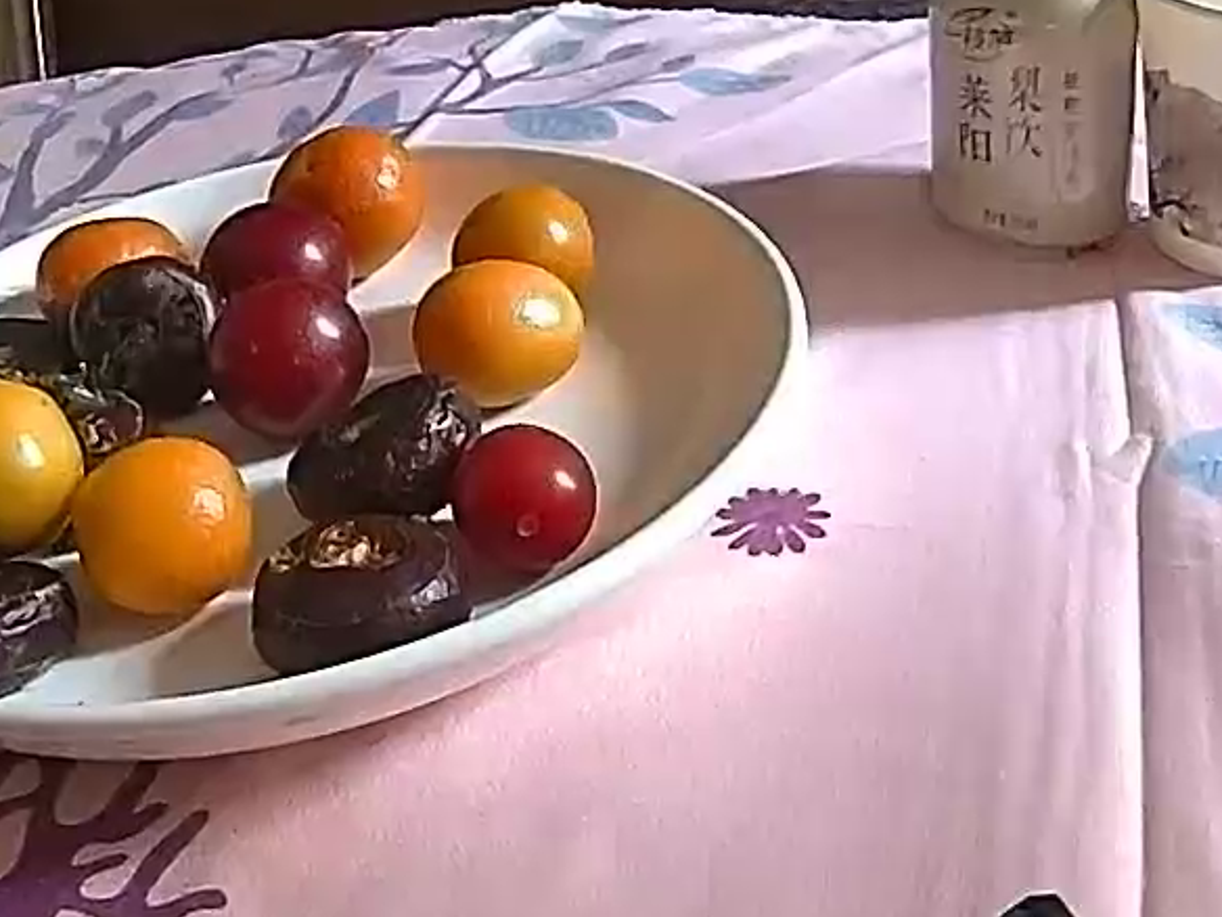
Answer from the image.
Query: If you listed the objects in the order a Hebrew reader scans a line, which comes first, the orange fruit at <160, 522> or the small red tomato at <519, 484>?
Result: The small red tomato
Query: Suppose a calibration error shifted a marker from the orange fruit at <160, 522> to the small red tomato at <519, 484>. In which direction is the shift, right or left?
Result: Right
